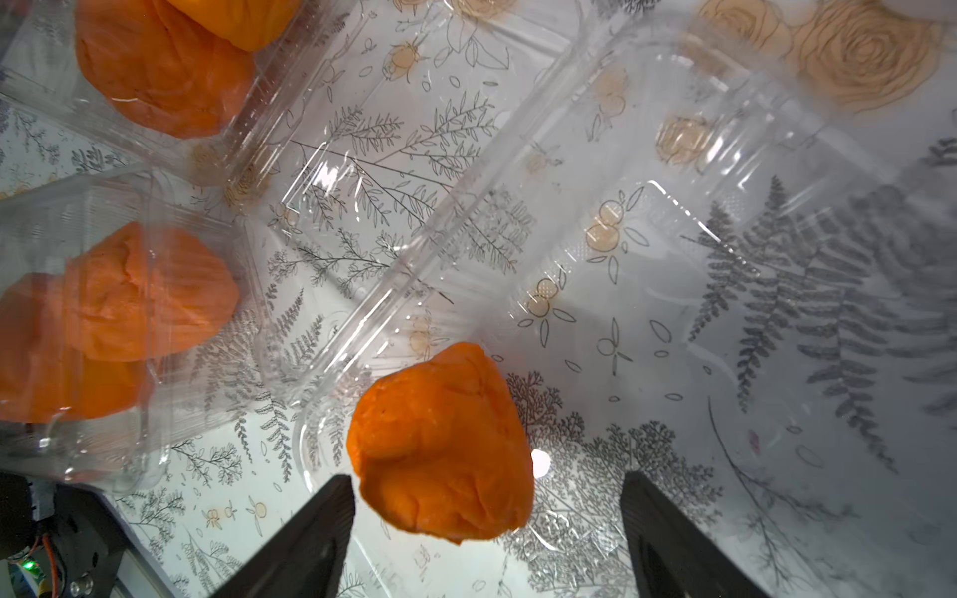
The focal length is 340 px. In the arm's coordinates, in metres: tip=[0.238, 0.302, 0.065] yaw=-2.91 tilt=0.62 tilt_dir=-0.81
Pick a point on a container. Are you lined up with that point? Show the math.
Container: at (101, 399)
Where the gripper would land if it went straight down: (484, 492)
Offset right in the image: about -0.228 m
Offset up in the image: about 0.004 m
Image right, in the arm's axes = (cos(yaw), sin(yaw)) = (cos(-2.91), sin(-2.91)) = (-0.973, -0.230)
Image up, in the arm's axes = (-sin(yaw), cos(yaw)) = (0.230, -0.973)
Move = offset right * image right + offset up * image up = -0.228 * (-0.973, -0.230) + 0.004 * (0.230, -0.973) = (0.223, 0.049) m
Target = tip + move = (0.238, 0.302) + (0.223, 0.049) = (0.461, 0.351) m
Distance to move = sqrt(0.223^2 + 0.049^2) = 0.228 m
Lined up (within 0.02 m)? 0.228 >= 0.02, so no
